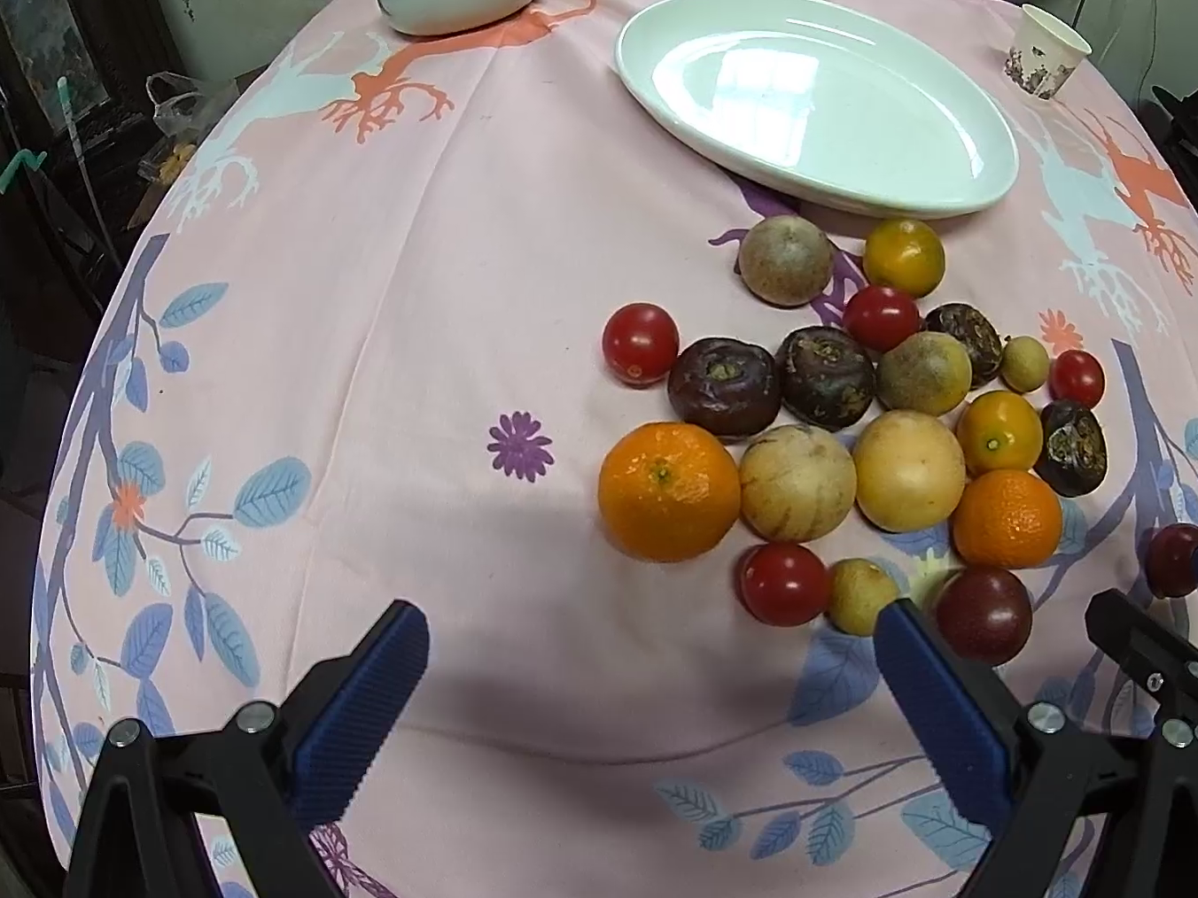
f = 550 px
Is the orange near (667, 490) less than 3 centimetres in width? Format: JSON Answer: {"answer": false}
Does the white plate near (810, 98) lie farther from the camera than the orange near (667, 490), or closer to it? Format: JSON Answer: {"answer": "farther"}
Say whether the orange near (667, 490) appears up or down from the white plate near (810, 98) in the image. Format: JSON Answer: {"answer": "down"}
